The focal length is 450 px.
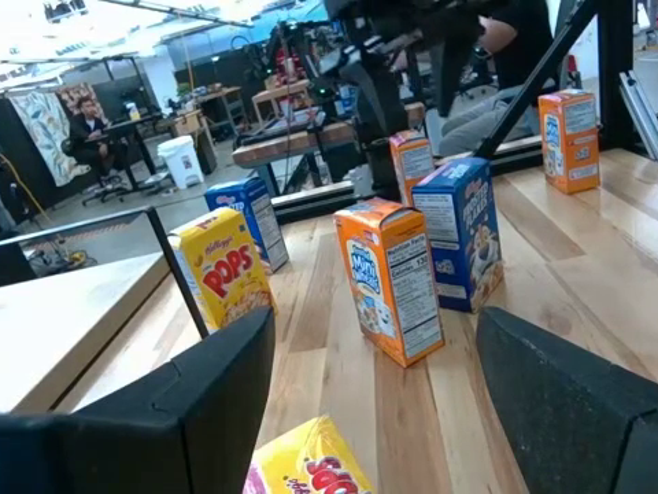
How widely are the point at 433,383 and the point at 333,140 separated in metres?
1.51

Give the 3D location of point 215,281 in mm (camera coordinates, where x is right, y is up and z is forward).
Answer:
(-111, -34, 440)

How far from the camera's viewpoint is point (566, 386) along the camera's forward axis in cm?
7.0

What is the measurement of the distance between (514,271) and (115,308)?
36.6 cm

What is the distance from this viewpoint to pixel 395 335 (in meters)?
0.35

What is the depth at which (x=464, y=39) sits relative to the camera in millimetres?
363

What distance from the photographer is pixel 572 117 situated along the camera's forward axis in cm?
53.8

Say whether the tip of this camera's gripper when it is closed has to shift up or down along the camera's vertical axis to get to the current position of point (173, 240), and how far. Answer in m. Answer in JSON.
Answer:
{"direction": "up", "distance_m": 0.026}

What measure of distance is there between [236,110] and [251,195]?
4334 millimetres

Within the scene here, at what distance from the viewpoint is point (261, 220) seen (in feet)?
1.90

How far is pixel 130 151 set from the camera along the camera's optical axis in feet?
15.29

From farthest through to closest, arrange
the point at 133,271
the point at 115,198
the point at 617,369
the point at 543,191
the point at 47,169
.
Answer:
the point at 115,198 > the point at 47,169 > the point at 543,191 > the point at 133,271 > the point at 617,369

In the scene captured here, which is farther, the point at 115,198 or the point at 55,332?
the point at 115,198

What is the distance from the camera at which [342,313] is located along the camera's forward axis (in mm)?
461

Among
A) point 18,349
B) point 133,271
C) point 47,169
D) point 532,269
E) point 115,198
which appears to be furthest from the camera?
point 115,198

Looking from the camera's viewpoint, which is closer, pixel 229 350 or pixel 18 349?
pixel 229 350

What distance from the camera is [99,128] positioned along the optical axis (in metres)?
4.36

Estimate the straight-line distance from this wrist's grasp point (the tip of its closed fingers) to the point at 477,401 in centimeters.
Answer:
23.5

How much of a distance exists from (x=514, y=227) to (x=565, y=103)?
164mm

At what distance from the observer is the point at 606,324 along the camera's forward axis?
34.0 centimetres

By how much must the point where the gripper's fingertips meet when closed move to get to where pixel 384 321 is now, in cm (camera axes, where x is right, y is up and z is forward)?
(3.2, -4.1, 25.1)

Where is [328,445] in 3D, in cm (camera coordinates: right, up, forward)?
(0.0, -6.5, 14.6)

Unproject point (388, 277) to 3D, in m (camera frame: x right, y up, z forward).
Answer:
(0.044, -0.023, 0.327)

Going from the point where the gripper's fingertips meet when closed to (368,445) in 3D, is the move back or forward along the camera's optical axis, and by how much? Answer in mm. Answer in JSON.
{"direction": "forward", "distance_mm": 189}

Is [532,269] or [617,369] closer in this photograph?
[617,369]

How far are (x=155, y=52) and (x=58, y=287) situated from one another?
472.1 cm
